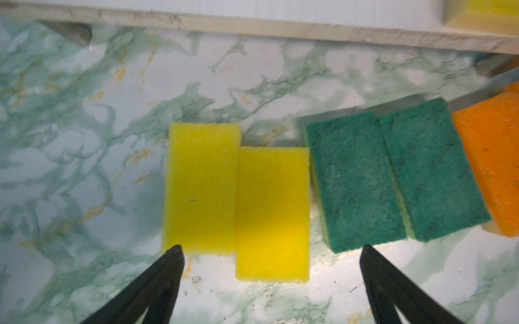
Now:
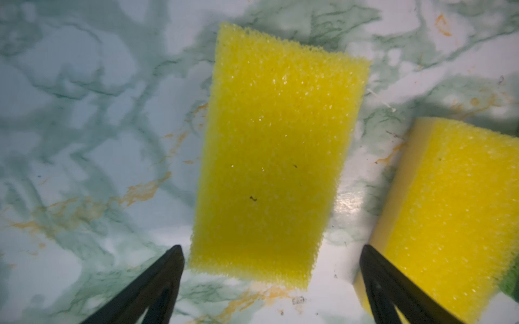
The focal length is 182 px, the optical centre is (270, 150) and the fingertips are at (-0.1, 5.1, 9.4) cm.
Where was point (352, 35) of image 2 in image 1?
[202, 111]
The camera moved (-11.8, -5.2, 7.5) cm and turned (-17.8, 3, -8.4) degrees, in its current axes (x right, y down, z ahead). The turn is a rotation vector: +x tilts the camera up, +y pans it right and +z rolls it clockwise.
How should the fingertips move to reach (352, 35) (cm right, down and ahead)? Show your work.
In image 1: (202, 111)
Lens distortion: small
With the camera's turn undone = (202, 111) rotated by (17.8, -3, 8.4) degrees = (193, 31)
Disparity in x = 193 - 352 = -159 px
Pixels from centre = 193 - 270 = -77 px
Depth = (focal length * move right - pixels from centre * move ahead) / disparity = (182 * (-11.8) - (-77) * 7.5) / (-159) = (-2147.6 - (-577.5)) / (-159) = -1570.1 / (-159) = 9.9 cm
Right of the camera ≈ 4.4 cm
Down from the camera ≈ -5.8 cm
From the fingertips = (right, down, depth) - fingertips = (4.4, -5.8, 9.9) - (-0.1, 5.1, 9.4) = (4.5, -10.9, 0.5) cm
Between the fingers? no
